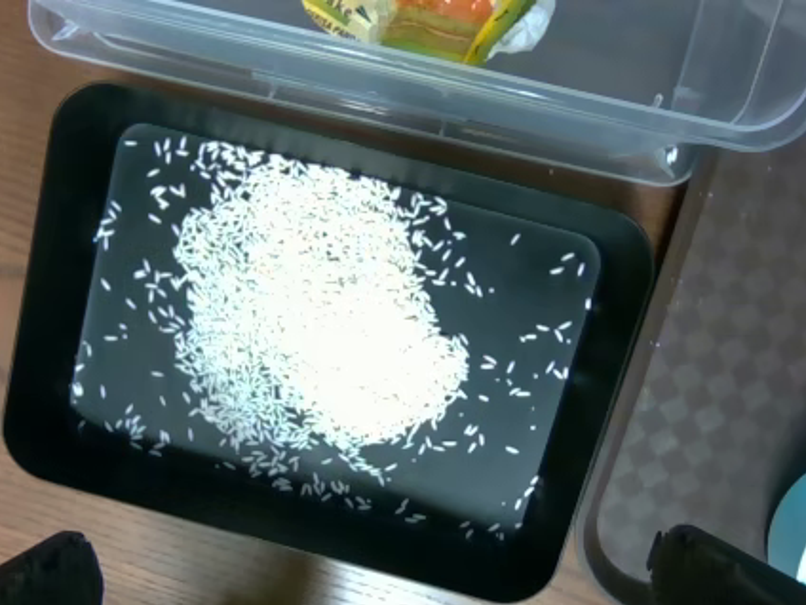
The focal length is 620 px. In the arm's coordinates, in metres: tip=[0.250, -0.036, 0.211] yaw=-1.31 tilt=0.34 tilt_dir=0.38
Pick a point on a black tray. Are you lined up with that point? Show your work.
Black tray: pixel (498, 567)
Spot straight below the gripper: (384, 357)
Error right in the image ~ 0.060 m
Error up in the image ~ -0.106 m
Image right, in the arm's axes = (cos(yaw), sin(yaw)) = (cos(-1.31), sin(-1.31)) = (0.258, -0.966)
Image up, in the arm's axes = (-sin(yaw), cos(yaw)) = (0.966, 0.258)
Move = error right * image right + error up * image up = 0.060 * (0.258, -0.966) + (-0.106) * (0.966, 0.258) = (-0.087, -0.085) m
Target = tip + move = (0.250, -0.036) + (-0.087, -0.085) = (0.163, -0.121) m
Distance to move = sqrt((-0.087)**2 + (-0.085)**2) = 0.122 m
Lined up (within 0.02 m)? 0.122 >= 0.02, so no
